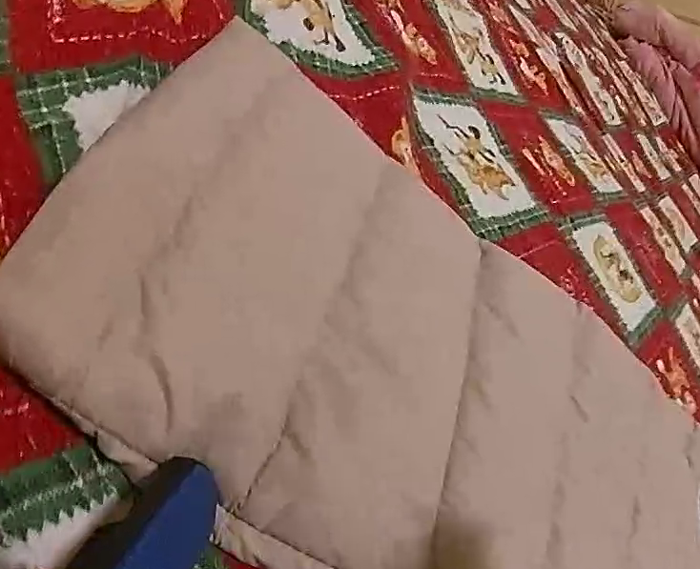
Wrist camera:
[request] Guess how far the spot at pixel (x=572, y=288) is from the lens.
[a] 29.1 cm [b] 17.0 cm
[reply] [a] 29.1 cm
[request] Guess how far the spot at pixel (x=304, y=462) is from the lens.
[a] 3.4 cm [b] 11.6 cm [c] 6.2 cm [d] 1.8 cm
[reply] [b] 11.6 cm
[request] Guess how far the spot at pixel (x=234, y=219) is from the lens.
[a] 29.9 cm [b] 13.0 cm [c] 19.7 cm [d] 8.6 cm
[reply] [b] 13.0 cm
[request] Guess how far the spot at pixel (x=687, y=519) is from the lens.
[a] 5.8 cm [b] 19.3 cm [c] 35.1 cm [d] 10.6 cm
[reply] [b] 19.3 cm
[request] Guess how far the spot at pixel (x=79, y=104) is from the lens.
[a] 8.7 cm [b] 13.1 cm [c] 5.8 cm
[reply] [b] 13.1 cm
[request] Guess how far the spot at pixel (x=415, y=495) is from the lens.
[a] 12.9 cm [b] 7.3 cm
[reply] [a] 12.9 cm
